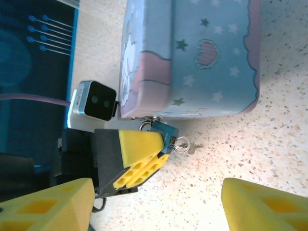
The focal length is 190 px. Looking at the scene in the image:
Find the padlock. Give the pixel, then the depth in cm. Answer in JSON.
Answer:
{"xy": [163, 131], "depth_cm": 17.0}

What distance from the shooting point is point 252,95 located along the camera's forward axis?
0.113 metres

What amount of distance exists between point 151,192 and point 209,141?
13.3 cm

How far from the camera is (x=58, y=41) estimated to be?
0.712 metres

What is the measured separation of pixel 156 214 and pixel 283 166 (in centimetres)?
19.3

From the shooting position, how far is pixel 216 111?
0.392 feet

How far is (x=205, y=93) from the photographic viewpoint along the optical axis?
0.106 meters

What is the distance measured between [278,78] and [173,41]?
0.413 feet

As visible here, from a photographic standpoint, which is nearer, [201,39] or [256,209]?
[256,209]

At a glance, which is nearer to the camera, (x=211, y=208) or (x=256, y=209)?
(x=256, y=209)

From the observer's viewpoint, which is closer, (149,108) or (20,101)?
(149,108)

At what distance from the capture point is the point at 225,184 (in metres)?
0.089

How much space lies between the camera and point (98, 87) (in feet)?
0.713

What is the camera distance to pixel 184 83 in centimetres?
10.1

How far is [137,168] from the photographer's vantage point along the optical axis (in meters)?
0.167

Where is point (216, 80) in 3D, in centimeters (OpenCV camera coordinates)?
(3.5, -2.1, 10.6)

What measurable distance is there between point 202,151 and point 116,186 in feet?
0.363

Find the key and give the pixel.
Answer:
[185, 145]

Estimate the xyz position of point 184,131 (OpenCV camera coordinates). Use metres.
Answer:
(0.039, 0.019, 0.252)
